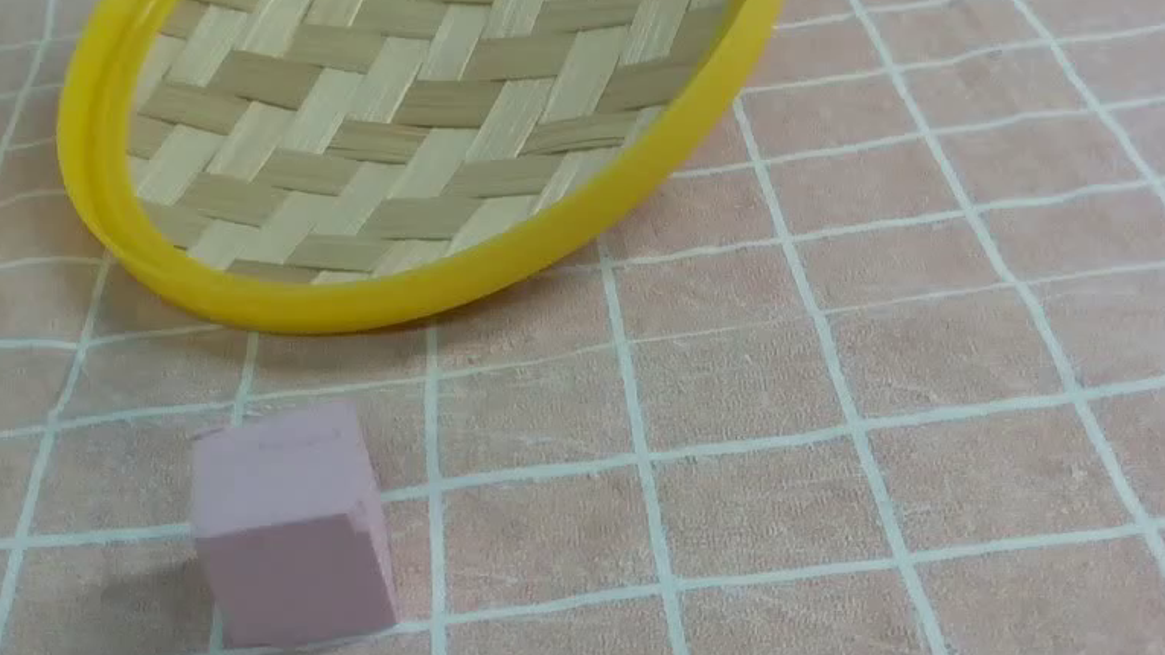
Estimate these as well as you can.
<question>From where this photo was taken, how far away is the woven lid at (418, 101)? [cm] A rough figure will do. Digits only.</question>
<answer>41</answer>
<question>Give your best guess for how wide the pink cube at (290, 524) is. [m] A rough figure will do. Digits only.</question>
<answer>0.04</answer>
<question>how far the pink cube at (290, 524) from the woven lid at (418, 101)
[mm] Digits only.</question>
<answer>193</answer>
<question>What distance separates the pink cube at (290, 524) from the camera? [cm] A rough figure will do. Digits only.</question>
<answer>26</answer>
